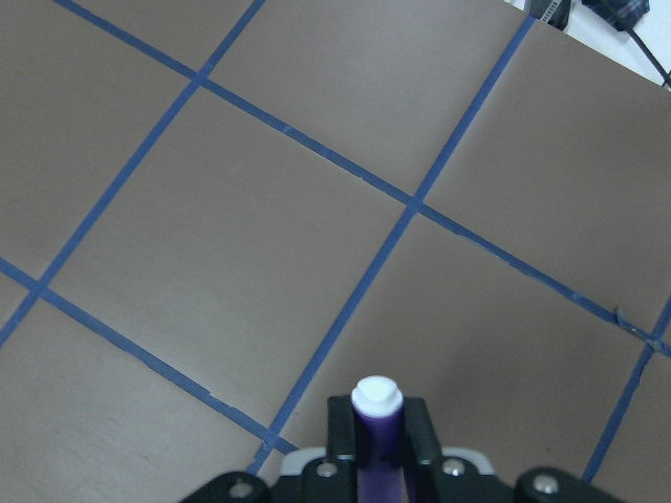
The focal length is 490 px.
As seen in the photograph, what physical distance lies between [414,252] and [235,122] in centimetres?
20.8

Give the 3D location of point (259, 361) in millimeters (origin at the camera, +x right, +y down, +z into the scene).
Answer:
(-67, 92, 416)

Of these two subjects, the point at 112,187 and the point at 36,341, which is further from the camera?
the point at 112,187

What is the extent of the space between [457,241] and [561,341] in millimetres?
125

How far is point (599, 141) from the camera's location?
0.47 meters

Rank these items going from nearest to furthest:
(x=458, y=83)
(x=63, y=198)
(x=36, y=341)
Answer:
(x=36, y=341)
(x=63, y=198)
(x=458, y=83)

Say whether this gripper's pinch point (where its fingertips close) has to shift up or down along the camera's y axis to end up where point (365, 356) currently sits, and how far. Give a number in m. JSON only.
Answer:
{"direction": "down", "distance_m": 0.032}

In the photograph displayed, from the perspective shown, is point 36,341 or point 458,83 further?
point 458,83

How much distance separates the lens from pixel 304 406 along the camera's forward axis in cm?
41.0

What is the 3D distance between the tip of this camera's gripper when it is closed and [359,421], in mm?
24

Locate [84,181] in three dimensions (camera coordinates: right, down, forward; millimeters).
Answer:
(-232, -66, 444)

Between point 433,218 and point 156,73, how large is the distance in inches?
11.78

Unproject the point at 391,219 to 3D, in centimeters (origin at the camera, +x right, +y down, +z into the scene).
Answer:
(4.9, -3.1, 44.6)

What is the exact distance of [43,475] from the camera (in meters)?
0.39

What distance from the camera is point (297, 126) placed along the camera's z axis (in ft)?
1.52

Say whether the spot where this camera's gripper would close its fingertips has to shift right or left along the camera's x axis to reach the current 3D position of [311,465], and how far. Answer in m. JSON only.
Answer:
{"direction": "left", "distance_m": 0.019}

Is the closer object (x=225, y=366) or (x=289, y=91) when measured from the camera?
(x=225, y=366)

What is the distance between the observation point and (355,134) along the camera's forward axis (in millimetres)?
463

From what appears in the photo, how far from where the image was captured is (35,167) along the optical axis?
17.54 inches

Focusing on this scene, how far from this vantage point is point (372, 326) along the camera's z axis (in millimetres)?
425

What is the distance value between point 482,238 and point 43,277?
0.39 meters

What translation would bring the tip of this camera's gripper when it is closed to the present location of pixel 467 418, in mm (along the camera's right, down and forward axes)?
(97, 83, 252)

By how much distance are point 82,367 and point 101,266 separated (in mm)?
87

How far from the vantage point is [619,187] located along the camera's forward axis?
0.46 metres

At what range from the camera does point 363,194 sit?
1.477 ft

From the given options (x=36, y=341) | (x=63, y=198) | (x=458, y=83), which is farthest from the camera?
(x=458, y=83)

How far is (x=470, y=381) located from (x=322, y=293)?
0.15 metres
